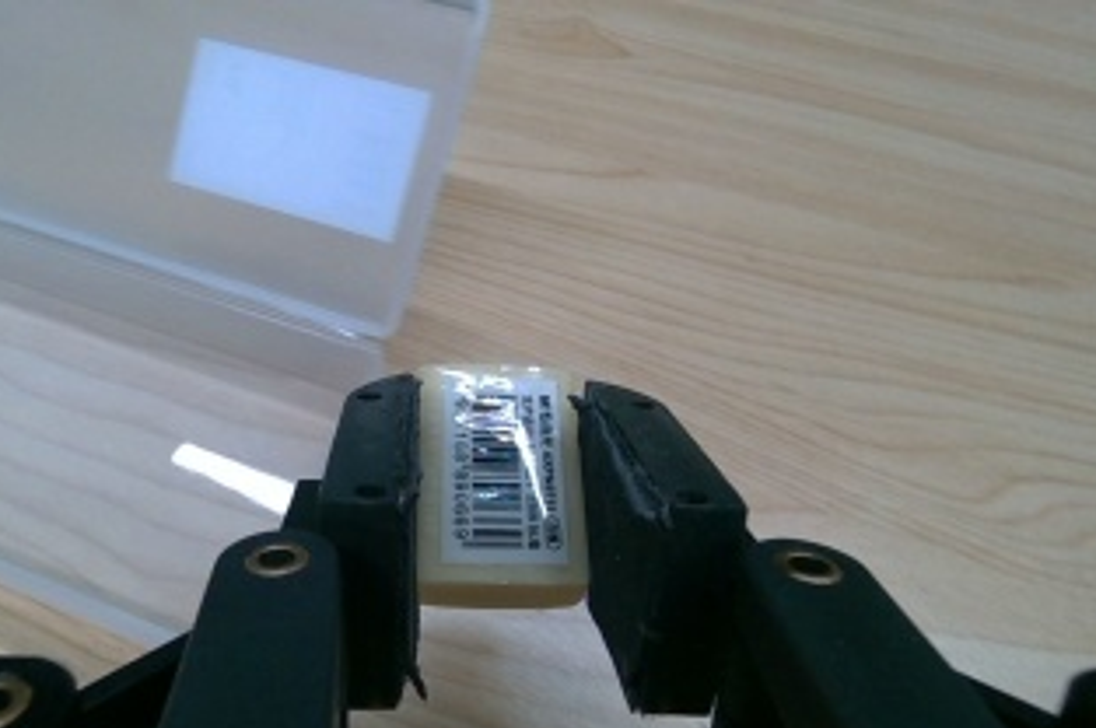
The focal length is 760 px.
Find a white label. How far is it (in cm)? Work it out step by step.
Position in the image: (299, 134)
Edge pixels: (278, 210), (317, 64)
Apparent span = sqrt((317 - 278)**2 + (210 - 64)**2) = 151 px
Actual span ~ 3.1 cm
Depth = focal length * actual span / apparent span = 760 * 3.1 / 151 = 15.6 cm
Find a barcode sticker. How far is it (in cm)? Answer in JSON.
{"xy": [502, 484], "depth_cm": 9.7}
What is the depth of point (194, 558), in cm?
15.3
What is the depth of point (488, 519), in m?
0.10
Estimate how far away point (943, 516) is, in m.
0.16
